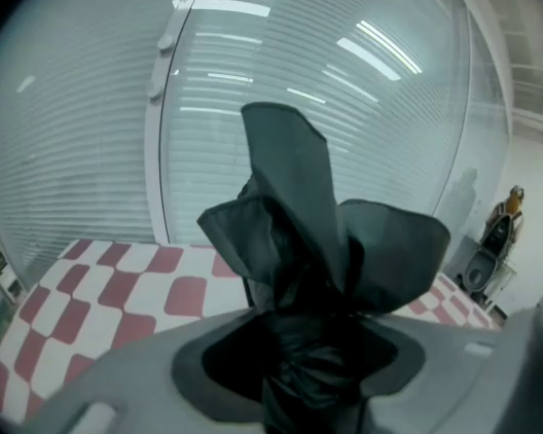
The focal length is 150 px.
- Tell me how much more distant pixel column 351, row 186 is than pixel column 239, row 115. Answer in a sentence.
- Pixel column 351, row 186 sits deeper in the scene than pixel column 239, row 115, by 12.6 centimetres.
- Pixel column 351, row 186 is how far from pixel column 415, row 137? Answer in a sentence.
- The real-world distance between pixel column 415, row 137 and pixel column 351, row 186 is approximately 36.9 centimetres.
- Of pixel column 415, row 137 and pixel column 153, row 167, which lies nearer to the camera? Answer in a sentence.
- When pixel column 415, row 137 and pixel column 153, row 167 are compared by distance to the camera, the closer is pixel column 153, row 167.
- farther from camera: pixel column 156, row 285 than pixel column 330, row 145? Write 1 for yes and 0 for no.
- 0
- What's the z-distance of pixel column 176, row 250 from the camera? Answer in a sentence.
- From the viewpoint of this photo, pixel column 176, row 250 is 37.0 centimetres away.
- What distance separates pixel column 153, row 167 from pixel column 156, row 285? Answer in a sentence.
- Going straight from pixel column 153, row 167 to pixel column 156, row 285 covers 27.0 centimetres.
